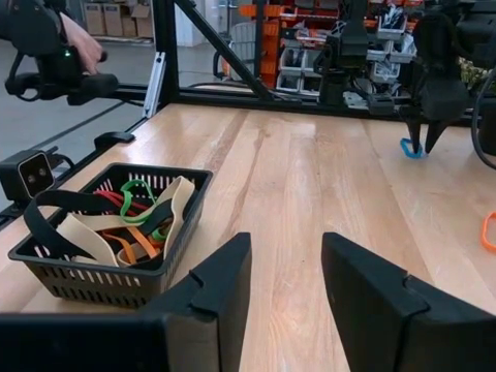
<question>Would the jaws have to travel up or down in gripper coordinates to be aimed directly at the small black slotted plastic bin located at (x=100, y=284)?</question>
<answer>Down.</answer>
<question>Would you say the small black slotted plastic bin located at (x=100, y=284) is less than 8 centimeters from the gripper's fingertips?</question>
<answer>Nope.</answer>
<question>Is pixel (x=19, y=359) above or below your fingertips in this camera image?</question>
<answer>Below.</answer>
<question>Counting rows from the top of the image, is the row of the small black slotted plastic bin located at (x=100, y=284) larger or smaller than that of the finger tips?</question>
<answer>Larger.</answer>
